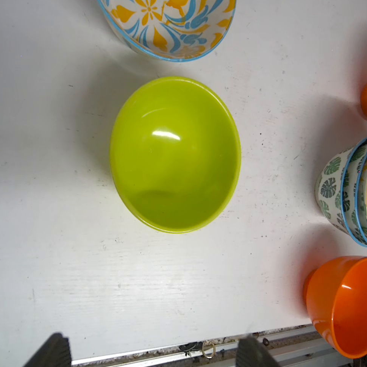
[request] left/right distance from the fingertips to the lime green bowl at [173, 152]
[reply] 1.6 cm right
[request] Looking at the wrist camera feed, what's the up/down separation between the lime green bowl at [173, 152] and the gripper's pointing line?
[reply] 1.9 cm up
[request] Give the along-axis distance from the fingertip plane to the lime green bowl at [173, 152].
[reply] 17.2 cm
